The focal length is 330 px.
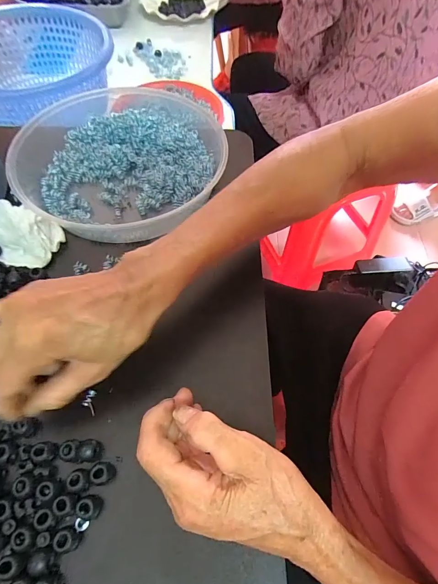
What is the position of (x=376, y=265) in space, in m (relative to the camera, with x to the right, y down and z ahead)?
(0.387, -0.061, 0.784)

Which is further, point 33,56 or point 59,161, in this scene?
point 33,56

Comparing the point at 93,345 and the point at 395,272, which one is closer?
the point at 93,345

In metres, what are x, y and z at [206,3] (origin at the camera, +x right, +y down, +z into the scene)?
(-0.025, -0.716, 0.882)

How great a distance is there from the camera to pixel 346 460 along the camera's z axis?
1.137ft

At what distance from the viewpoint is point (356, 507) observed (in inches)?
12.35

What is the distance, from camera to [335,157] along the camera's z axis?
0.270 m

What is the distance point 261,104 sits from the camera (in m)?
0.810

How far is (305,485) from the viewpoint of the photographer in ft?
0.607

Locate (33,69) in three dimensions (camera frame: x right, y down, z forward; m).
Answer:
(-0.368, -0.442, 0.720)

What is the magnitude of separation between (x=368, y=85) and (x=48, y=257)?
650mm

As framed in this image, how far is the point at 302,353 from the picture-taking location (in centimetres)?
52.5

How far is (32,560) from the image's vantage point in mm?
204

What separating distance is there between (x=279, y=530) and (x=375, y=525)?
189 millimetres

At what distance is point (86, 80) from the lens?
540 mm

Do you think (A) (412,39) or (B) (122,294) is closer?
(B) (122,294)

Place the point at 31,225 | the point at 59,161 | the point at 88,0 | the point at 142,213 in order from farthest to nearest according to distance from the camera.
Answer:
the point at 88,0 → the point at 59,161 → the point at 142,213 → the point at 31,225

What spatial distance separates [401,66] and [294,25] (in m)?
0.211

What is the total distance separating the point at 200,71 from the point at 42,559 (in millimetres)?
846

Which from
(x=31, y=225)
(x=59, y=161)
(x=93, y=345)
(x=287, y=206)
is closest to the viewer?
(x=93, y=345)

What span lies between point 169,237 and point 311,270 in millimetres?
905

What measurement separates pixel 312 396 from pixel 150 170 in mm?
399

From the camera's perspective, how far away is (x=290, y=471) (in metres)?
0.186
